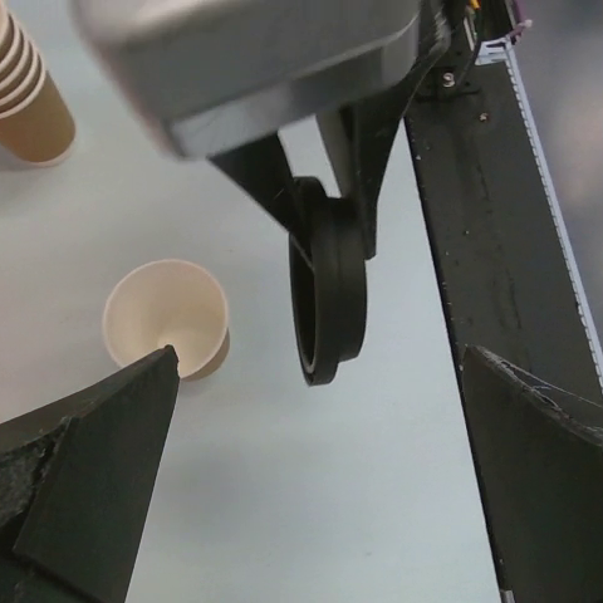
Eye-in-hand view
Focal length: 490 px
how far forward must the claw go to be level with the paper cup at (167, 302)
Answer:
Approximately 18.0 centimetres.
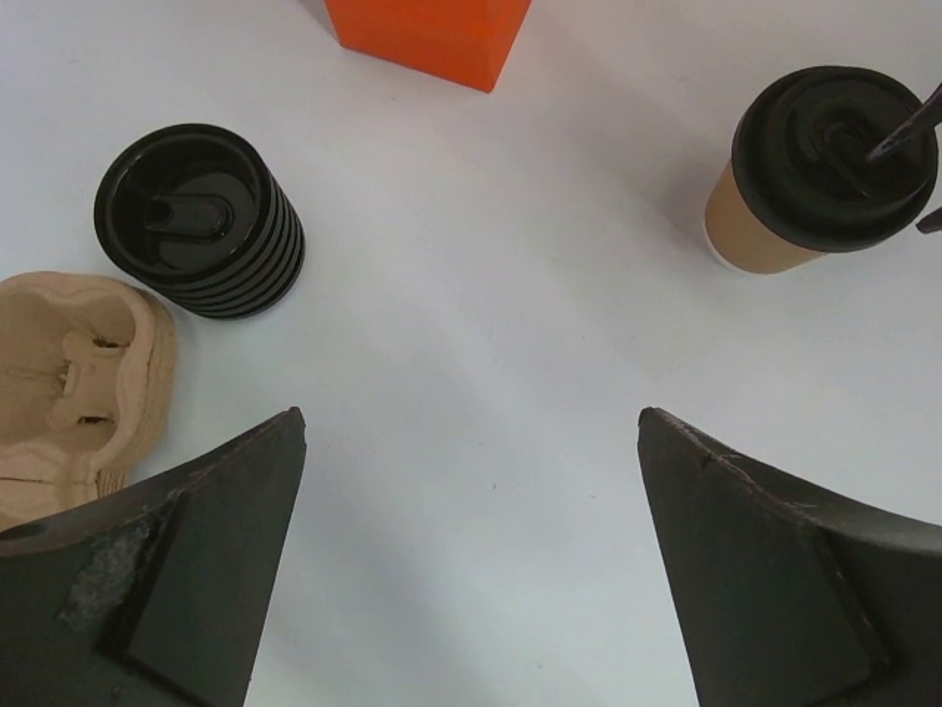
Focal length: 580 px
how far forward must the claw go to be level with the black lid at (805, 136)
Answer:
Approximately 15.2 centimetres.
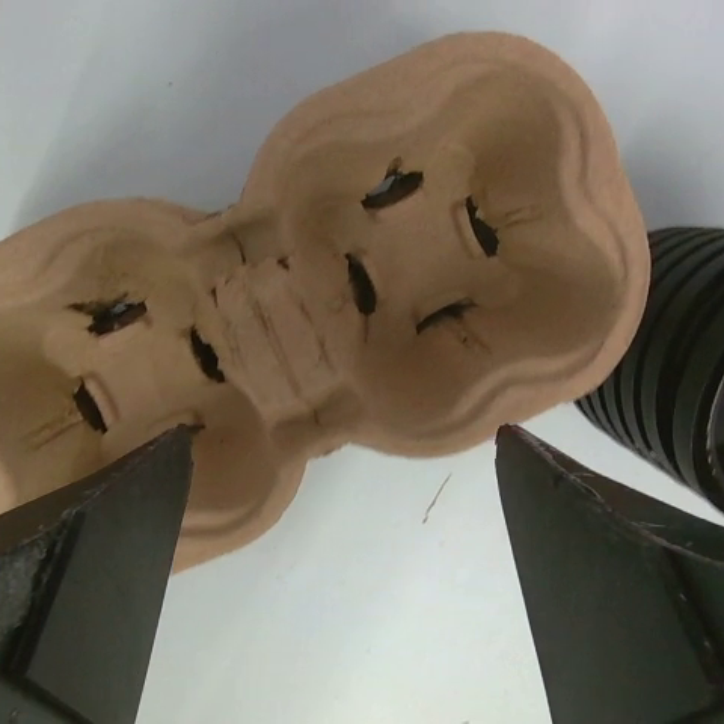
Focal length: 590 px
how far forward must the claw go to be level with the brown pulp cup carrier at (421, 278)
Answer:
Approximately 7.1 centimetres.
